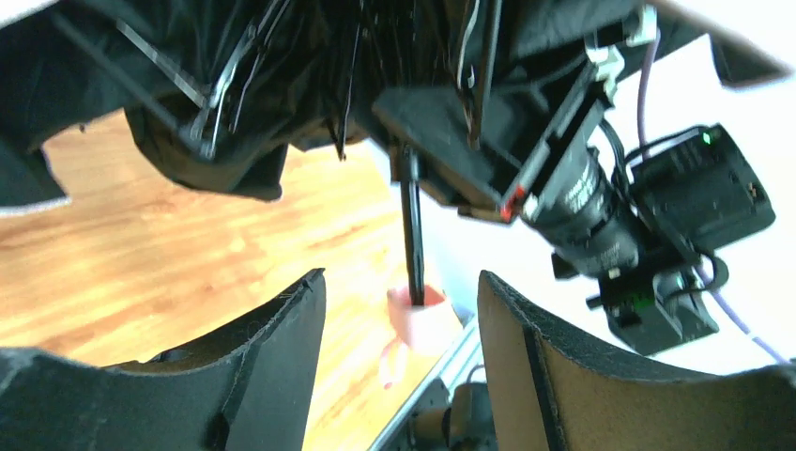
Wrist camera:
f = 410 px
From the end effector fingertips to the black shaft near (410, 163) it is 7.5 centimetres.
